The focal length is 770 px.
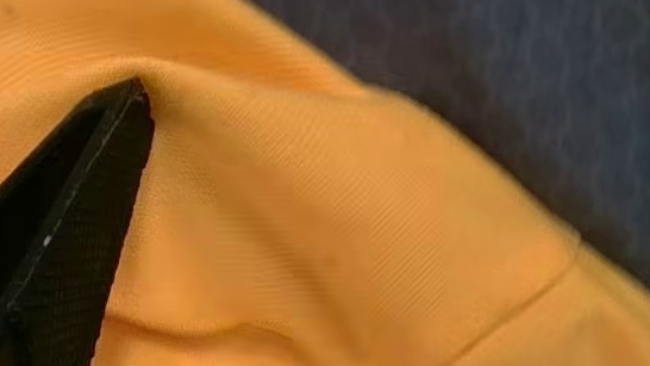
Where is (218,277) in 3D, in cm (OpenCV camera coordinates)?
(-1.7, 1.5, 12.5)

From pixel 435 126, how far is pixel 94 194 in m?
0.051

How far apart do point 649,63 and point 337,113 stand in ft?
0.179

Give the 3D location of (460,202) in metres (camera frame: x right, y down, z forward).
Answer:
(0.021, 0.003, 0.116)

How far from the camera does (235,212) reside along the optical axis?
121 mm

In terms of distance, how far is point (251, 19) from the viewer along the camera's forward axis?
12.2 cm

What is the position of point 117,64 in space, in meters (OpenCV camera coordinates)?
(-0.032, -0.018, 0.119)

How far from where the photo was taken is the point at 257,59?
0.399 ft

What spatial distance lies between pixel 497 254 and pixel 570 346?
0.018 m

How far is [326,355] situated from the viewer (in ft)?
0.406

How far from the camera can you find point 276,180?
0.117 metres

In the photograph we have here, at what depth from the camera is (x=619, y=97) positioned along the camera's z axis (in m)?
0.127

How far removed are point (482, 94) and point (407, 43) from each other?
16 mm

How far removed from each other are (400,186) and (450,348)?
0.084 feet

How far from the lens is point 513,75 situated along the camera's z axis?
0.426 ft

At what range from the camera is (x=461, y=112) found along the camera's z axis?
0.134 m

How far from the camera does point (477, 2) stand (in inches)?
5.03
